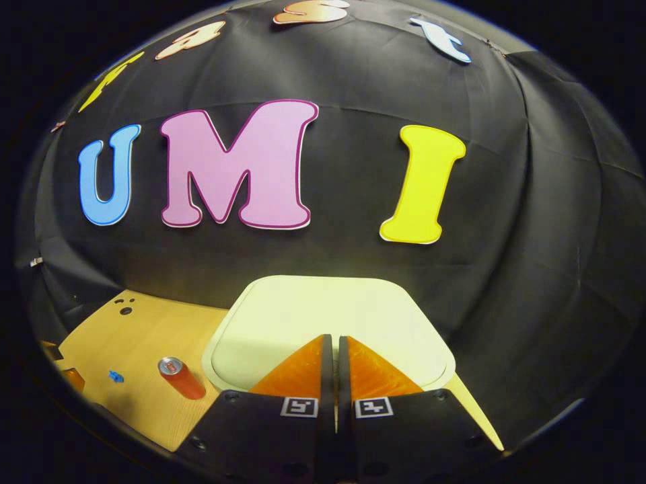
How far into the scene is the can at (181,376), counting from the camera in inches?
9.2 in.
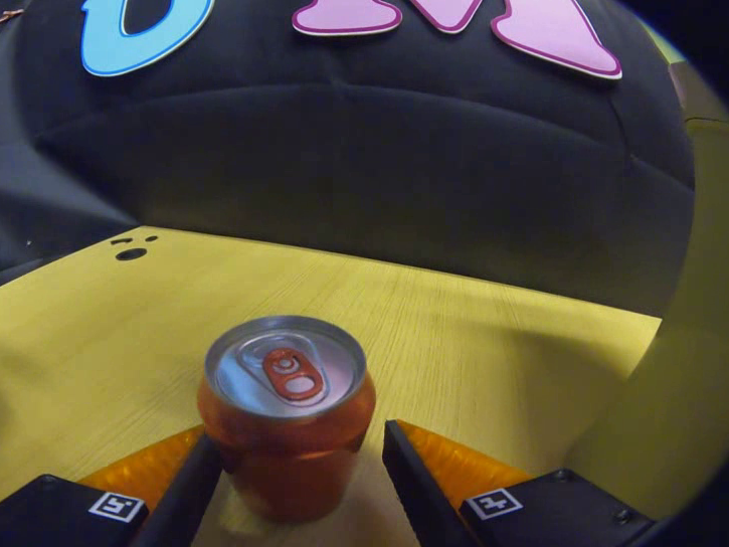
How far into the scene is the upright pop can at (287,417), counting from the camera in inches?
3.0 in.
